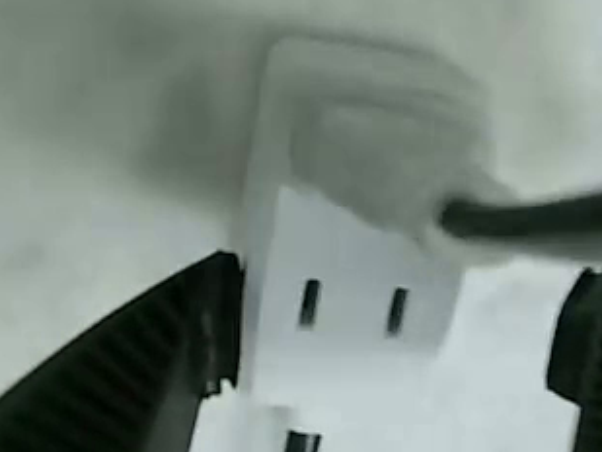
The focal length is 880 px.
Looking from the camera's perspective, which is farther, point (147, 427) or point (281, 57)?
point (281, 57)

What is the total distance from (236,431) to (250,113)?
0.180 ft

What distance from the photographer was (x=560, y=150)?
135mm

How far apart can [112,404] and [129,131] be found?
4.3 centimetres

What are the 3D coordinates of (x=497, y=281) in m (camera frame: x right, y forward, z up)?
(0.031, 0.143, -0.009)

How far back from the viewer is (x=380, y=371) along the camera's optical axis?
125 mm

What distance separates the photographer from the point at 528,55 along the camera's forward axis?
12.9cm

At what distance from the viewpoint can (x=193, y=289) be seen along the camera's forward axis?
118 millimetres

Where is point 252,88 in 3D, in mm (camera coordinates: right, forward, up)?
(-7, 126, 20)

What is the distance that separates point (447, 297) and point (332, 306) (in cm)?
1.6

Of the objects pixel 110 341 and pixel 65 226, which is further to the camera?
pixel 65 226

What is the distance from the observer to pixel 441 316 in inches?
4.86

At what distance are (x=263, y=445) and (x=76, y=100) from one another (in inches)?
2.59

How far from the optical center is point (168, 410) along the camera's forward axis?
0.103 metres

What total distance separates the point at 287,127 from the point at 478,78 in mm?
32

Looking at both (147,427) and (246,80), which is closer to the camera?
(147,427)

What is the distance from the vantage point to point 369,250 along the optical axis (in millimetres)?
117

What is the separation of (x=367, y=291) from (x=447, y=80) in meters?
0.032

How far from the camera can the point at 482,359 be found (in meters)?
0.148

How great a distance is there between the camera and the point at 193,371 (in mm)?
114

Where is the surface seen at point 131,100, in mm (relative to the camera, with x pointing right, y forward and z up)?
(-24, 125, 18)
